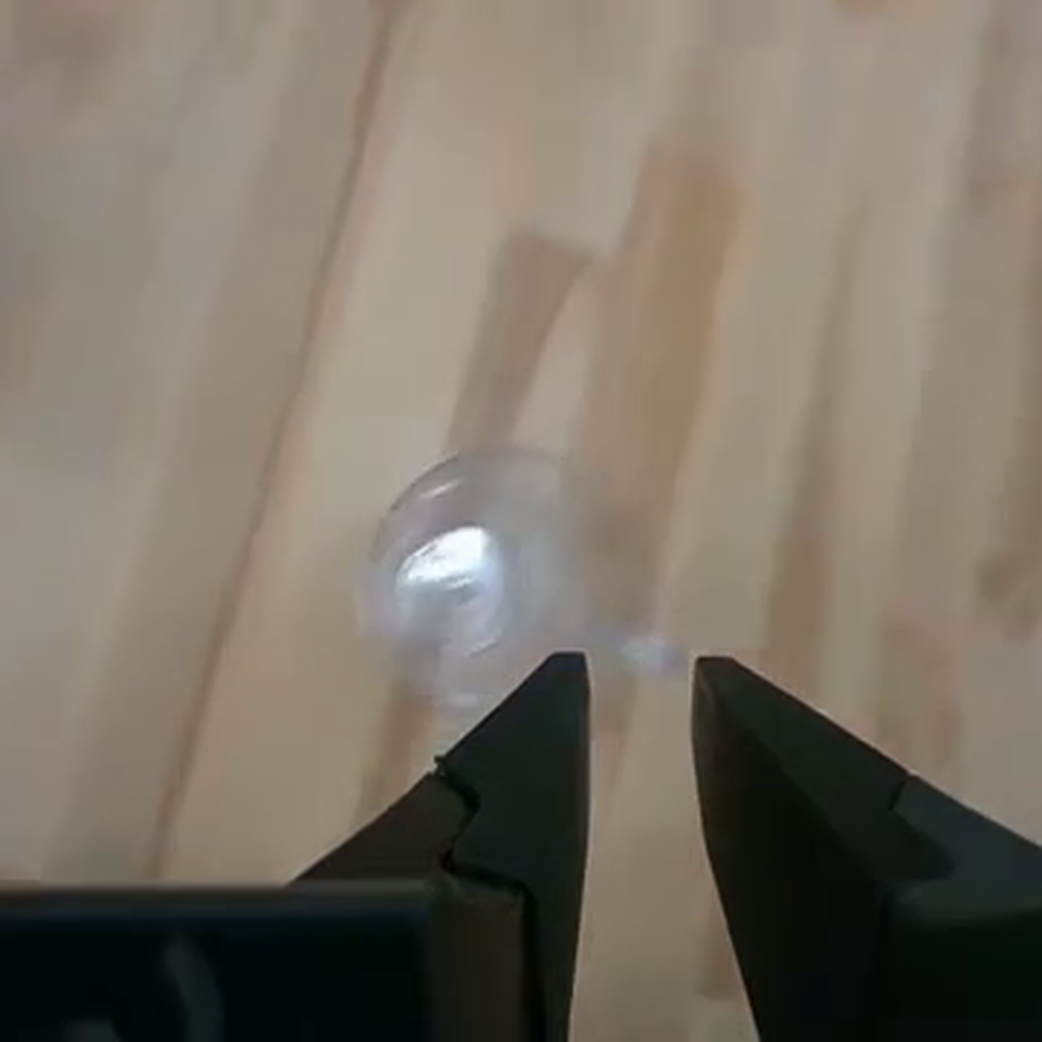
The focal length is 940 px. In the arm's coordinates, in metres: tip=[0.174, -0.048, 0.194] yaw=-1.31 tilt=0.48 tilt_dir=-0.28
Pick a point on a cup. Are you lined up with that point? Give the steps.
Cup: at (467, 583)
Spot straight below the gripper: (426, 627)
Gap right in the image ≈ 0.013 m
Gap up in the image ≈ 0.015 m
Image right, in the arm's axes = (cos(yaw), sin(yaw)) = (cos(-1.31), sin(-1.31)) = (0.258, -0.966)
Image up, in the arm's axes = (-sin(yaw), cos(yaw)) = (0.966, 0.258)
Move = gap right × image right + gap up × image up = 0.013 × (0.258, -0.966) + 0.015 × (0.966, 0.258) = (0.018, -0.009) m
Goal = tip + move = (0.174, -0.048) + (0.018, -0.009) = (0.192, -0.057) m
Length of the move = √(0.018² + (-0.009)²) = 0.02012 m
Lined up (within 0.02 m)? 0.02012 ≥ 0.02, so no
